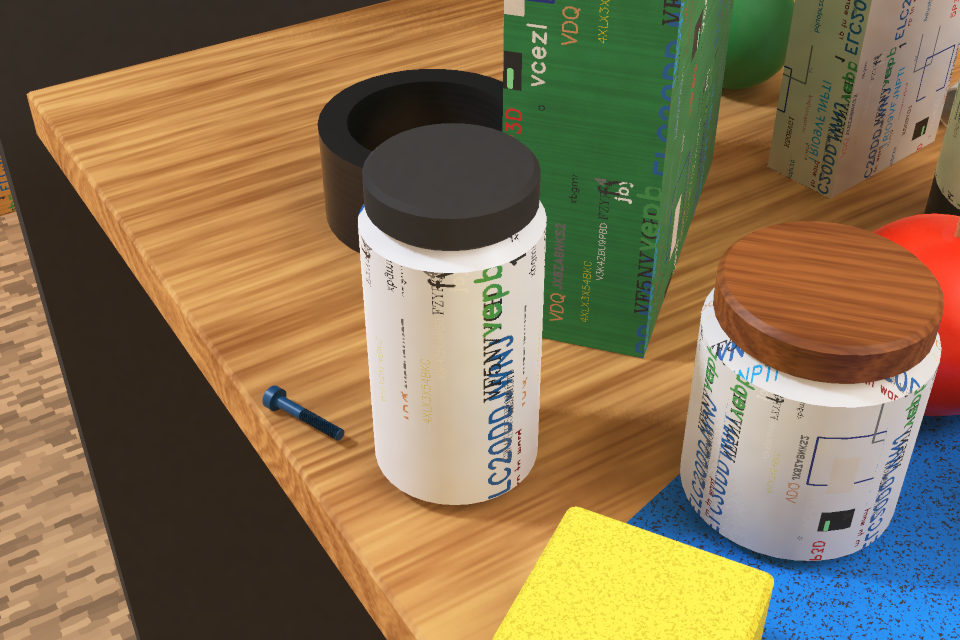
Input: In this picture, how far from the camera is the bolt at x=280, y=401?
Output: 0.477 m
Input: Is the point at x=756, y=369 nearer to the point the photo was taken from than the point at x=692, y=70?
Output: Yep
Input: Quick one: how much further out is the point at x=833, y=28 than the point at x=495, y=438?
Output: 0.140 m
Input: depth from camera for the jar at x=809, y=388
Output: 0.372 m
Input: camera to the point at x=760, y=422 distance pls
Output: 0.384 m
